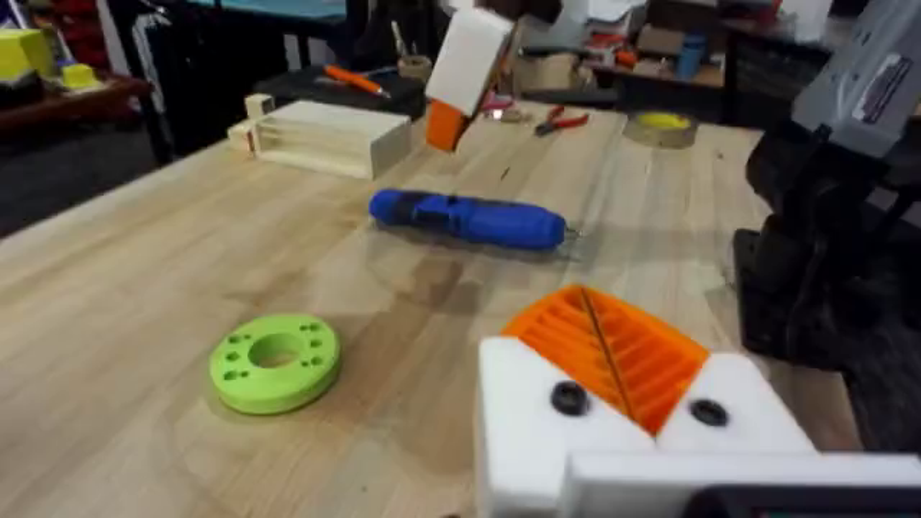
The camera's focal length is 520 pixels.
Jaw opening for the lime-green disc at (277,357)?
87 millimeters.
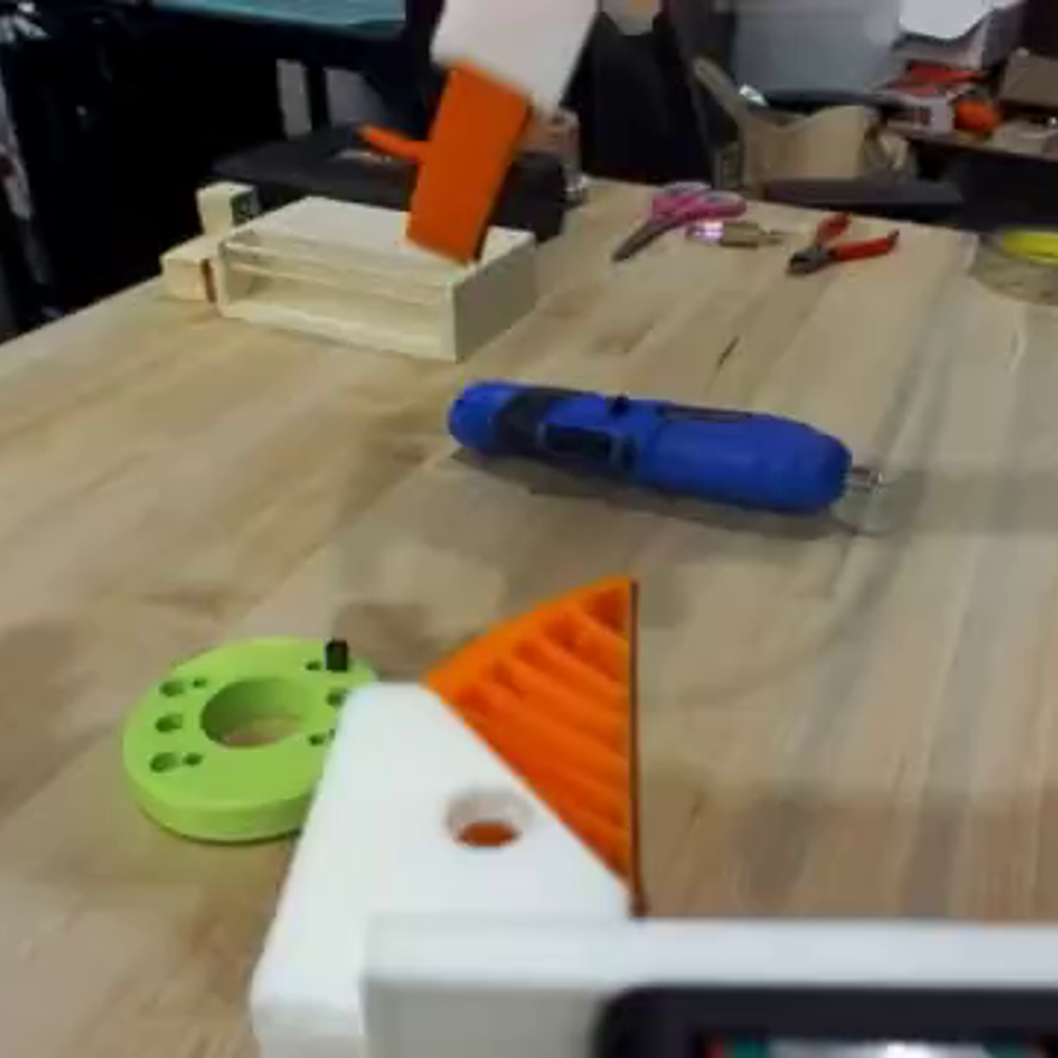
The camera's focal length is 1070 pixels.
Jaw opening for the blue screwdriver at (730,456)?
42 millimeters.
